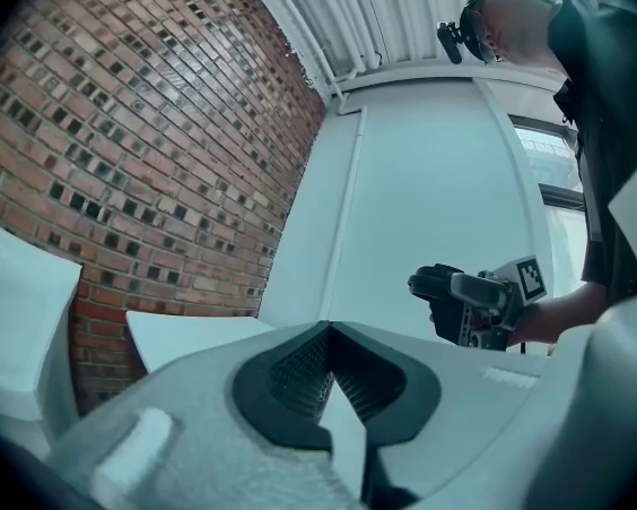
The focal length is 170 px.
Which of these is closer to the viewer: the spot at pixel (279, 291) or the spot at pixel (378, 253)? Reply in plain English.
The closer one is the spot at pixel (378, 253).
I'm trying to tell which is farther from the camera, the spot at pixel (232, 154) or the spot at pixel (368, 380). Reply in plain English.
My answer is the spot at pixel (232, 154).
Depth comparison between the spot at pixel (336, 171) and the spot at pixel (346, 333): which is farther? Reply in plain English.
That's the spot at pixel (336, 171).
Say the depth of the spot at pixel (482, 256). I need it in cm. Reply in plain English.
Depth: 52.0 centimeters.
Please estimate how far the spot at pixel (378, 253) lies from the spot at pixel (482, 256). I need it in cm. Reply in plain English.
Around 44.7 centimeters.
